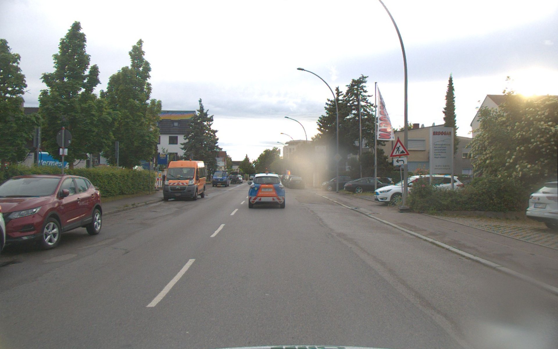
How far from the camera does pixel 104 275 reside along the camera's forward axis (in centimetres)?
736

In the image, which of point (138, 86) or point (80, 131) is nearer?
point (80, 131)

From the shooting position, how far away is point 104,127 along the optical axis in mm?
23992

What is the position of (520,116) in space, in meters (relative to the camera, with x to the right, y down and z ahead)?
(10.49, -2.32, 20.78)

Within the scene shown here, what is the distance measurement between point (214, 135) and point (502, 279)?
225ft

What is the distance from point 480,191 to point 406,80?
17.8ft

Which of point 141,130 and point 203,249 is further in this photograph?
point 141,130

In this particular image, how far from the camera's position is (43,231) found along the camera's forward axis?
32.7ft

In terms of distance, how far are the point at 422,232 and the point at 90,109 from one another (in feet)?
56.0

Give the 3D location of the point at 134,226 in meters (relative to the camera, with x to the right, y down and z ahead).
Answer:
(-4.71, 1.65, 14.78)

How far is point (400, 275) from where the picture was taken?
735 cm

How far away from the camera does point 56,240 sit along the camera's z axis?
34.1 feet

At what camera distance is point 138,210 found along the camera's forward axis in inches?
852

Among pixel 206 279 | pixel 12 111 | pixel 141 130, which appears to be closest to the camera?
pixel 206 279

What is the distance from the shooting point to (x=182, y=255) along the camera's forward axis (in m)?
9.10

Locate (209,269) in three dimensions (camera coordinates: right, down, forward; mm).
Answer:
(-1213, 1516, 7634)

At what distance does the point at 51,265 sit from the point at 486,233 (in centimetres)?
1009

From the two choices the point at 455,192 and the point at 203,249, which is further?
the point at 455,192

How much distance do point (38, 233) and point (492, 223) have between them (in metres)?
12.5

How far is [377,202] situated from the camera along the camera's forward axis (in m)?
25.0

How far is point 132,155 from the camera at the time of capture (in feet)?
109

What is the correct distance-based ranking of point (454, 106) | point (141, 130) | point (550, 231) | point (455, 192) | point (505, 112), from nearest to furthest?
point (550, 231) → point (455, 192) → point (505, 112) → point (141, 130) → point (454, 106)

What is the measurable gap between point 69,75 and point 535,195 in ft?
69.1
